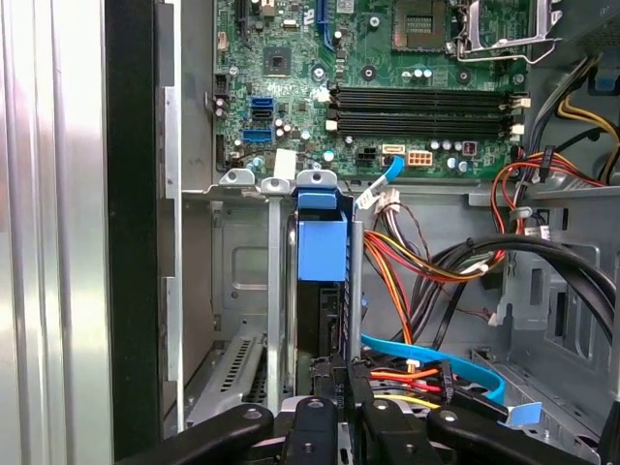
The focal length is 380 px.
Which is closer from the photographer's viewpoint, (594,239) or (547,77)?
(594,239)

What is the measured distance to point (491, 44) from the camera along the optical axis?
0.978 ft

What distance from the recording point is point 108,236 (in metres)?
0.150

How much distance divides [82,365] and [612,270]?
39.9 cm

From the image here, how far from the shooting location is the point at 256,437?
102 millimetres

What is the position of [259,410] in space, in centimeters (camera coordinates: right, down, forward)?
(-1.5, 5.0, 11.0)

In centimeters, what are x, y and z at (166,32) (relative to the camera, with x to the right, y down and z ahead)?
(-5.7, -8.1, 15.0)

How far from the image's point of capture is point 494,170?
0.306 meters

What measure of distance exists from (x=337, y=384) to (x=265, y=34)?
26.6 cm

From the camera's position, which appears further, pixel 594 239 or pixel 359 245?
pixel 594 239

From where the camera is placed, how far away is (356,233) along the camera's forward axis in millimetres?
178

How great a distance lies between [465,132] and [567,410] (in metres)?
0.205

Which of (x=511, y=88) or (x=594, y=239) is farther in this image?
(x=511, y=88)

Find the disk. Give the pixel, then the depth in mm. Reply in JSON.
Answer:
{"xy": [320, 291], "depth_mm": 174}

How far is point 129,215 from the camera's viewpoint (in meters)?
0.150

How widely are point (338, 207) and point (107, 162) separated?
96 mm

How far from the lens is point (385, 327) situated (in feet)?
1.071

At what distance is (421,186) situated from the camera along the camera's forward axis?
316 millimetres
